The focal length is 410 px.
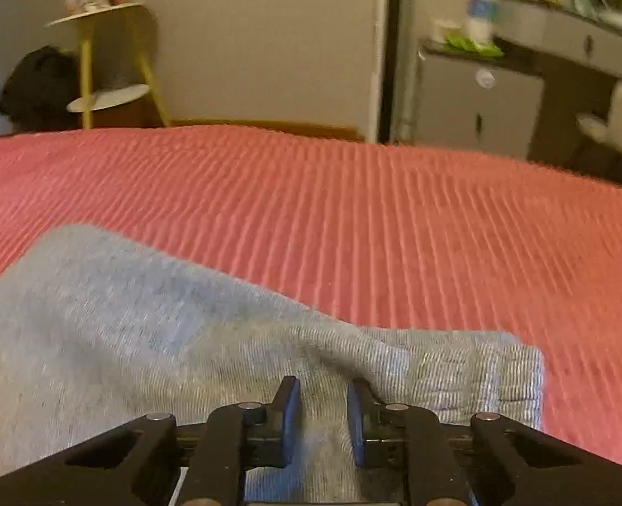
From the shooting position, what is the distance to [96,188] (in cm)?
43.3

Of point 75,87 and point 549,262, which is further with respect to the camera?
point 75,87

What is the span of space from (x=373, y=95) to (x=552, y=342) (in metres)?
1.416

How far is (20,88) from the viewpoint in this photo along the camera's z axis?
4.957 feet

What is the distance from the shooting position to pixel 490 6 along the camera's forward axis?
128.7 centimetres

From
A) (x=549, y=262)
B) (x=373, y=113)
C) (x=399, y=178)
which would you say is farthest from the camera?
(x=373, y=113)

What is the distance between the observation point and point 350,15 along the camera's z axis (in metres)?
1.559

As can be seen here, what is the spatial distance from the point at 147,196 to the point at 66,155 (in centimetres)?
23.4

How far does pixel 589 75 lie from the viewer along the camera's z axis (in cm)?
109.4

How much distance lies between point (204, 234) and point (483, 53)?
131.5 centimetres

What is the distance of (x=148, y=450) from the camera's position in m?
0.073

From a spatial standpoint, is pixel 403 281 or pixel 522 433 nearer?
pixel 522 433

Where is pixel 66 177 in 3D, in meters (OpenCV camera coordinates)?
(-0.311, -0.103, 0.464)

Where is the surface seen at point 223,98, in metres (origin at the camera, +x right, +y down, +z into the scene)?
(-0.411, -0.729, 1.843)

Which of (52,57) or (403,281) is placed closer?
(403,281)

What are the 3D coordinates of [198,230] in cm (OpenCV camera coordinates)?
(-9.7, -2.0, 35.3)

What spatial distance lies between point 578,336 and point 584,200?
0.806ft

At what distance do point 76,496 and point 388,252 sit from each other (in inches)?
11.57

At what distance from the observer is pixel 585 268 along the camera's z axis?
319 mm

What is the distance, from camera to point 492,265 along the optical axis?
31.7 centimetres

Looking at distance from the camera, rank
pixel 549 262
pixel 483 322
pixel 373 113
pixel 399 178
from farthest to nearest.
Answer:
pixel 373 113 → pixel 399 178 → pixel 549 262 → pixel 483 322

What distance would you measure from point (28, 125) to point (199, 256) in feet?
6.183

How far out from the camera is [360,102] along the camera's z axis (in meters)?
1.758
